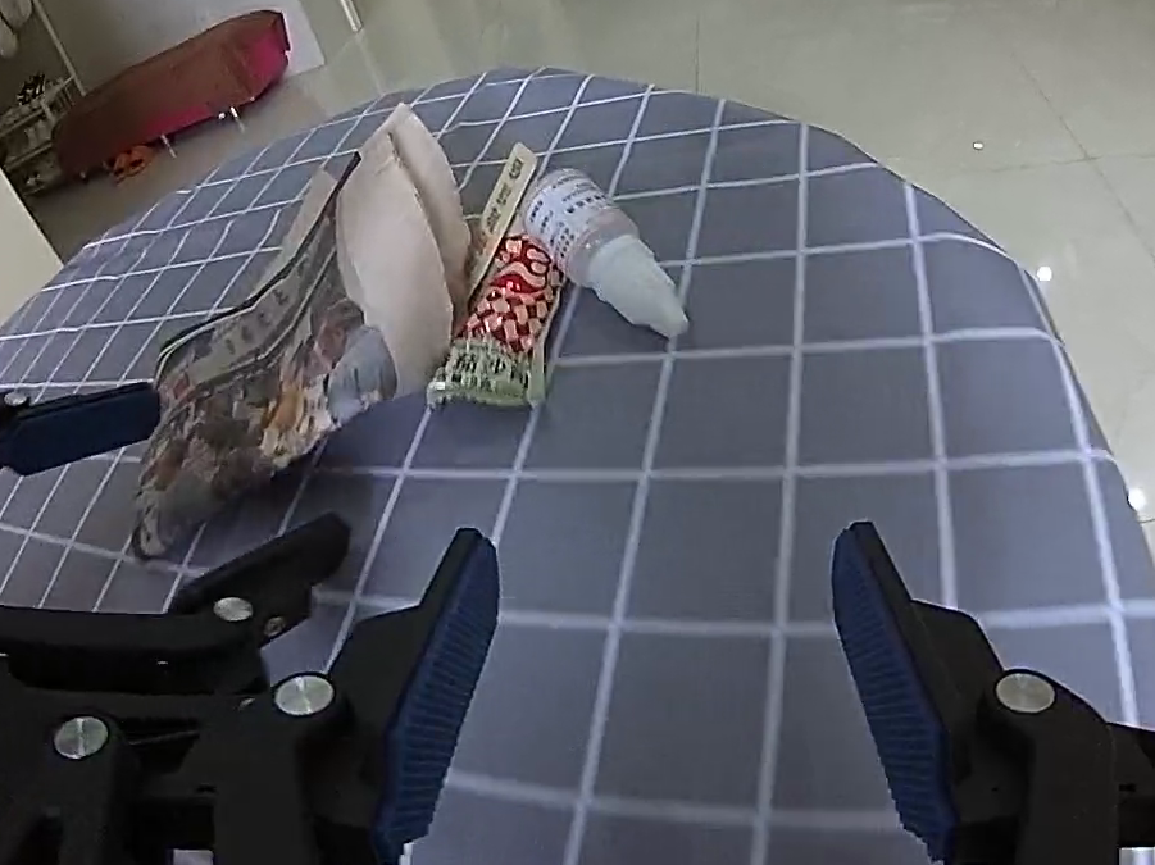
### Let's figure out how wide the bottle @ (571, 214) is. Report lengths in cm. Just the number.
2.1

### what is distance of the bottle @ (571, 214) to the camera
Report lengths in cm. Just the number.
21.3

